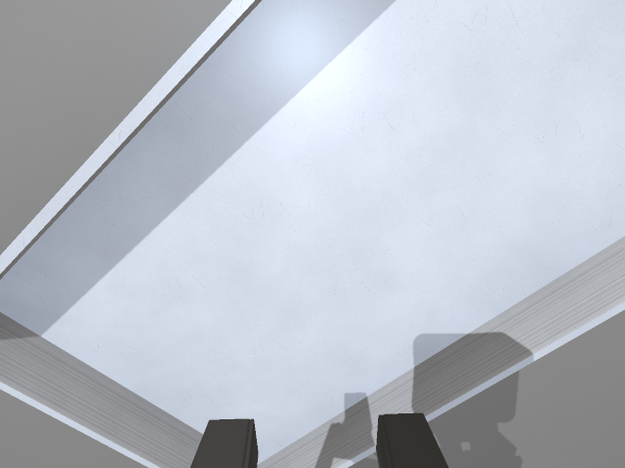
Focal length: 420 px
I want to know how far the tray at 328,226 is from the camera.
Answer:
Around 17.8 cm.
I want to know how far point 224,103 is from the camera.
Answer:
Around 15.2 cm.
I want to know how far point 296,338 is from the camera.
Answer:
Around 20.7 cm.
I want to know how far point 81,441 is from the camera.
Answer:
Around 24.1 cm.
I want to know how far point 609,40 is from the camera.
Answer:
Around 14.8 cm.
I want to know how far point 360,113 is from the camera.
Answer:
Around 15.6 cm.
